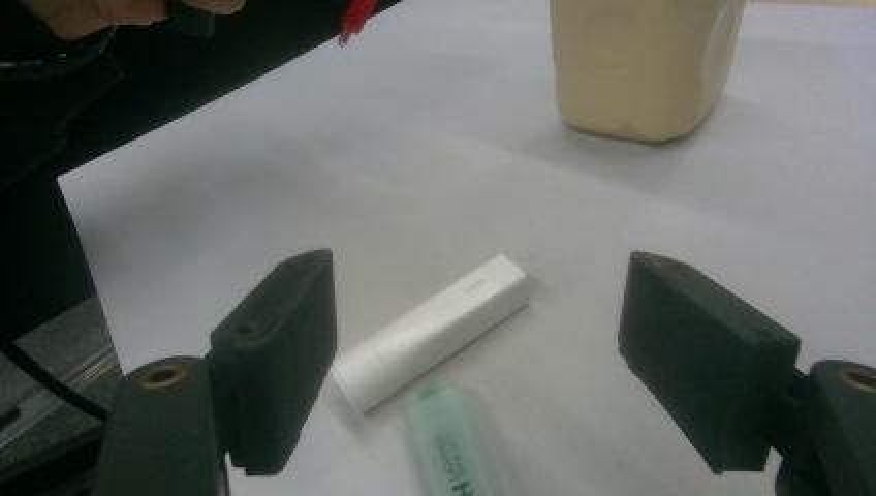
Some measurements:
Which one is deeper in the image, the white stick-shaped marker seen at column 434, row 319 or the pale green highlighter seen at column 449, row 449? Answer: The white stick-shaped marker, it's more distant.
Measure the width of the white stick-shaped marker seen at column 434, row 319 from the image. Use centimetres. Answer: Somewhere near 2.5 cm.
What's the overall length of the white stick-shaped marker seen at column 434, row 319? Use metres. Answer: Maybe 0.087 m.
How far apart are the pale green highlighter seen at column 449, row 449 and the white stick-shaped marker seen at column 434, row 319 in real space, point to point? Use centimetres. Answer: roughly 5.1 cm
